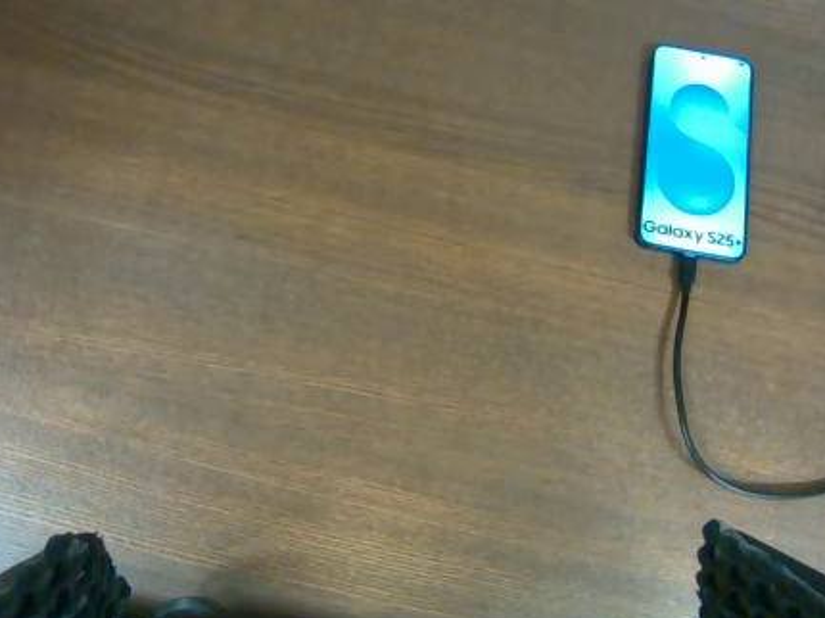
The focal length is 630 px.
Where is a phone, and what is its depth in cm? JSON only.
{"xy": [701, 108], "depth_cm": 43.7}
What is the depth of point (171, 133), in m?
0.405
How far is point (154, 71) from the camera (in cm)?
41.3
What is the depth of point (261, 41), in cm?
42.5
